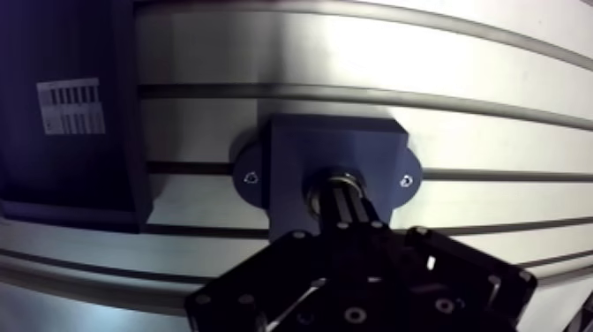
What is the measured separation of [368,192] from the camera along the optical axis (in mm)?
189

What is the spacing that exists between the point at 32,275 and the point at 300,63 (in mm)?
316

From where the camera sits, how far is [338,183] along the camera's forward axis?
0.178 metres

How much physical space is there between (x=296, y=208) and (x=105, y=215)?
0.119 metres

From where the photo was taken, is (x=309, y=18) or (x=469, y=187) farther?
(x=469, y=187)

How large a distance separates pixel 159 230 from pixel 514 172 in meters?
0.275

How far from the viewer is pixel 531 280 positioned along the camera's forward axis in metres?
0.092

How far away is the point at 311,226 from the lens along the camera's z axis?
0.650 ft

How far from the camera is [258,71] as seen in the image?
0.596ft

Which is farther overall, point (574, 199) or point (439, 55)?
point (574, 199)

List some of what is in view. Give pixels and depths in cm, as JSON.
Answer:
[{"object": "housing", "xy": [296, 146], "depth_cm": 17.7}]

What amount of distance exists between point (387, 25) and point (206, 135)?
4.87 inches

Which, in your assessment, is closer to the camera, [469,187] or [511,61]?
[511,61]

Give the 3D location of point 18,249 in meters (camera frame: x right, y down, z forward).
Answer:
(-0.252, 0.076, 0.243)

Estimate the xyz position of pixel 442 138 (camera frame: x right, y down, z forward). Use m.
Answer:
(0.103, -0.020, 0.202)

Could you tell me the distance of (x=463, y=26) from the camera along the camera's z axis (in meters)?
0.174

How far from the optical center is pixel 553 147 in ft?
0.674

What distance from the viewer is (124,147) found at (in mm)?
177
